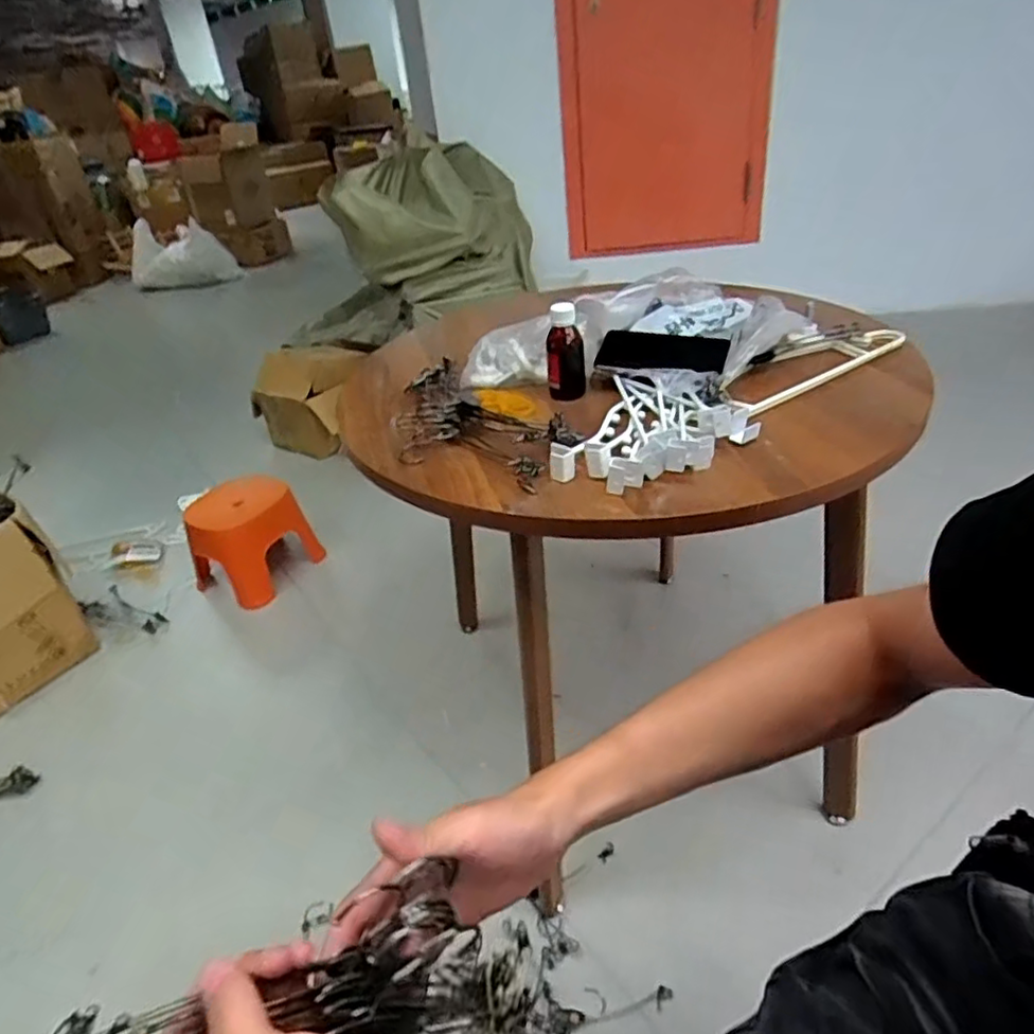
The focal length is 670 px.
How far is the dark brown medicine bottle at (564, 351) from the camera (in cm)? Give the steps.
Edges: (562, 301), (567, 402)
Physical size: about 12.4 cm
Size in pixels = sqrt((567 - 562)^2 + (402 - 301)^2) = 101 px
Depth = focal length * physical size / size in pixels = 670 * 12.4 / 101 = 82.3 cm
